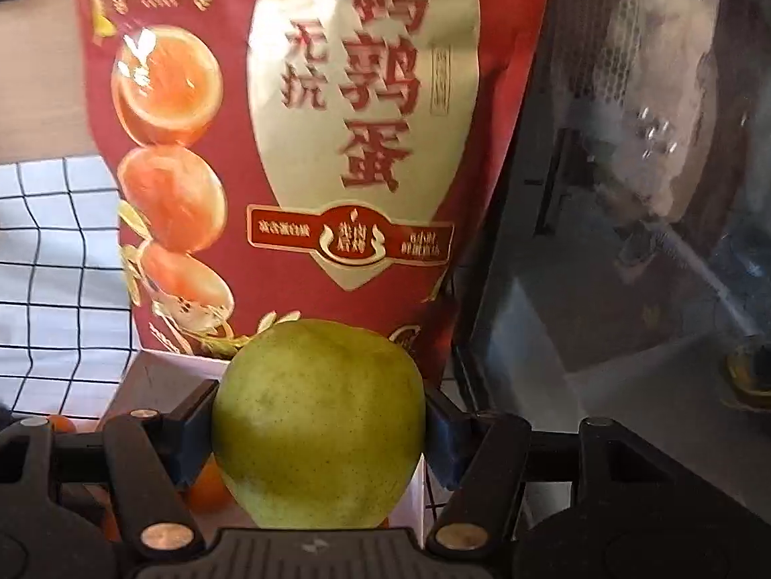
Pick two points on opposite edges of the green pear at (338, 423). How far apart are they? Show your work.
True size ≈ 4.9 cm
Edge pixels: (212, 423), (425, 423)
Apparent size = 425 - 212 = 213 px
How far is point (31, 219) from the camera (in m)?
0.41
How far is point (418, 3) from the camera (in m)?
0.22
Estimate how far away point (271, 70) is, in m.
0.24
